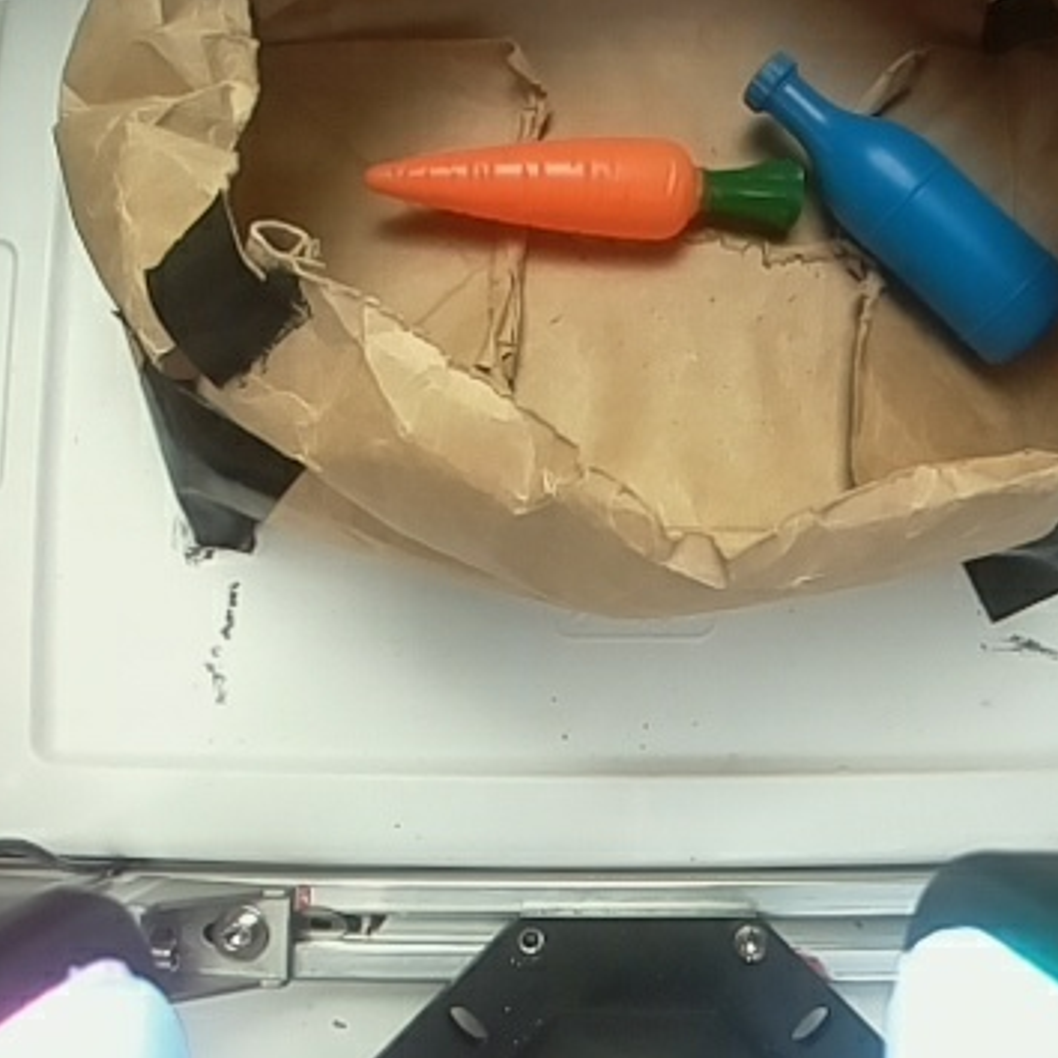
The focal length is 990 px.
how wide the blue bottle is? Approximately 3.2 cm.
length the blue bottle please Approximately 10.9 cm.
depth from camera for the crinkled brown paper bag Approximately 29.7 cm.
